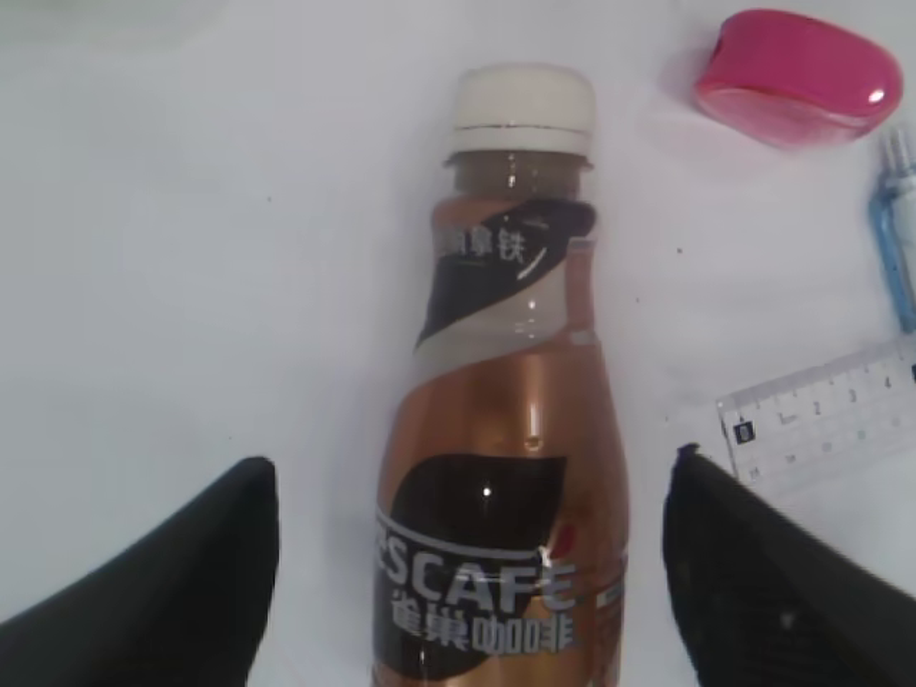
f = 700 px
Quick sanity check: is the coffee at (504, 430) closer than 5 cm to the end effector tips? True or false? True.
